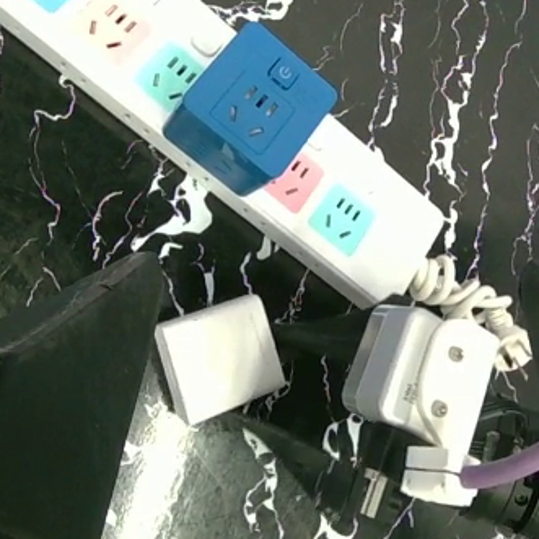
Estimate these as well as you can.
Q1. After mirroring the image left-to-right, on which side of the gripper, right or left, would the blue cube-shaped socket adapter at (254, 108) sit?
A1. right

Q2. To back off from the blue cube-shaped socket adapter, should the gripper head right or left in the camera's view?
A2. right

